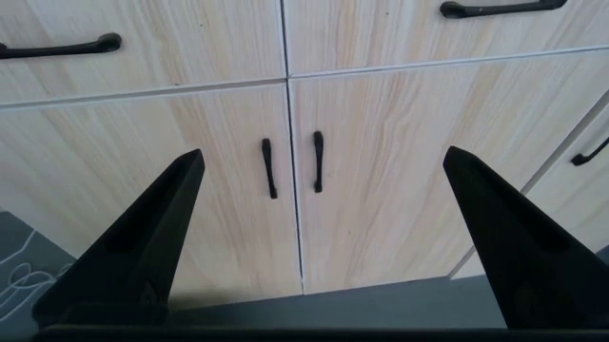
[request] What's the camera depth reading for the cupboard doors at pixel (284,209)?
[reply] Estimated at 58.2cm.
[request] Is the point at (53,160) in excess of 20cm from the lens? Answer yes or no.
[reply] Yes.
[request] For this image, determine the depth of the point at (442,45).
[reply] The camera is 38.5cm from the point at (442,45).
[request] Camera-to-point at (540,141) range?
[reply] 56.0cm.
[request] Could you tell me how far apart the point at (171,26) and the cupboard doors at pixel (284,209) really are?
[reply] It comes to 36.1cm.
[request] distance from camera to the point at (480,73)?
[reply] 42.8cm from the camera.
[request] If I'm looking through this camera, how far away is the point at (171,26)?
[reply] 30.4cm, roughly.
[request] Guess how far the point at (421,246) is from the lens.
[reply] Around 81.8cm.
